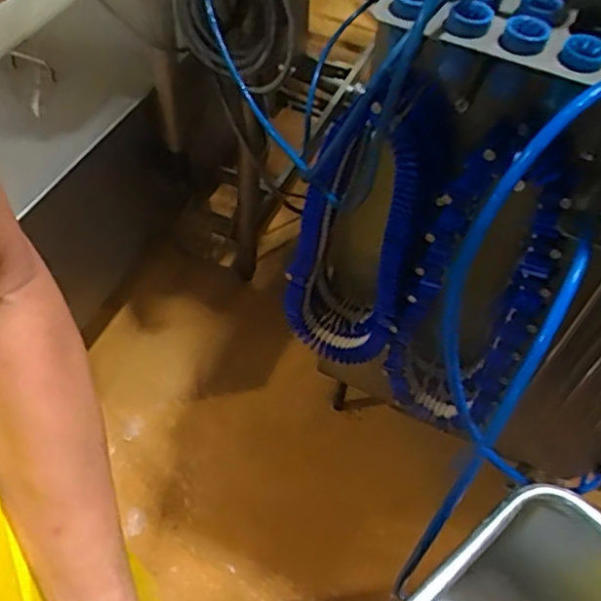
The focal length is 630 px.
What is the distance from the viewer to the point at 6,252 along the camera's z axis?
1.098 ft

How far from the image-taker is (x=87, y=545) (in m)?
0.37

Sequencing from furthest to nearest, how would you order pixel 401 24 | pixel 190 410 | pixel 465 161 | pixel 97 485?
pixel 190 410 → pixel 465 161 → pixel 401 24 → pixel 97 485

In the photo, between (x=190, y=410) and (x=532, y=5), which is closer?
(x=532, y=5)

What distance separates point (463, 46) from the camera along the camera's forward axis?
1.767 feet

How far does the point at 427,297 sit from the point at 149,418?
2.757 ft

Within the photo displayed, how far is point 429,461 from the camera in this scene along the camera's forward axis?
137.0 cm

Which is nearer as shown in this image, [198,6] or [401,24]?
[401,24]

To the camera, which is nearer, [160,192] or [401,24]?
[401,24]

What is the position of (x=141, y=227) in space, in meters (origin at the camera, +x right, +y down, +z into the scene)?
(-0.423, -0.194, 1.677)

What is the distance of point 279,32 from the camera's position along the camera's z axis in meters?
1.09

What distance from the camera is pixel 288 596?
4.050 feet

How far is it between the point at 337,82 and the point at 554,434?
4.800ft

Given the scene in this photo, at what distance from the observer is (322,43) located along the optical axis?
93.50 inches

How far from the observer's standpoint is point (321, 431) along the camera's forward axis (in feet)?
4.75

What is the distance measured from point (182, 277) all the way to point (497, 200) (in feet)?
4.10

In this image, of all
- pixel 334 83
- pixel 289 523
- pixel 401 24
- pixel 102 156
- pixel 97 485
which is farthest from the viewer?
pixel 334 83

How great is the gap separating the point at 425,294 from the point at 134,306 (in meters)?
0.97

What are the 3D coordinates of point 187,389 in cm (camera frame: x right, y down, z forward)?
(-26.8, 21.2, 149.3)

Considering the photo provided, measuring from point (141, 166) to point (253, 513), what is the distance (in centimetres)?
93.5

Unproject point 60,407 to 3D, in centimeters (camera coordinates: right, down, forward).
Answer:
(-14.0, 6.2, 36.7)

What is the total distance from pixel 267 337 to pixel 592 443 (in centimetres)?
84.0

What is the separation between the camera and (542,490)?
2.229 feet
